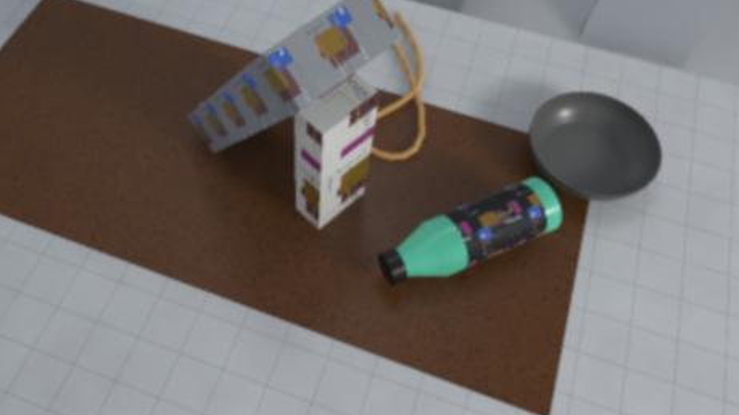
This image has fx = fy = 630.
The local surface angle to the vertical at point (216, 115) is 0°.
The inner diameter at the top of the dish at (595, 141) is 12.3 cm.
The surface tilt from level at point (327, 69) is 34°.
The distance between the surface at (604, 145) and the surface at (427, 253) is 25.0 cm.
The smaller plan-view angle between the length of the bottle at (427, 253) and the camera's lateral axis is 27°.
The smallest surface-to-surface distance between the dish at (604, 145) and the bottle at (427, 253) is 2.3 cm.
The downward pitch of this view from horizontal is 60°.
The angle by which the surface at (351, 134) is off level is 90°.
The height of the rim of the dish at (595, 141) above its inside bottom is 2.8 cm.
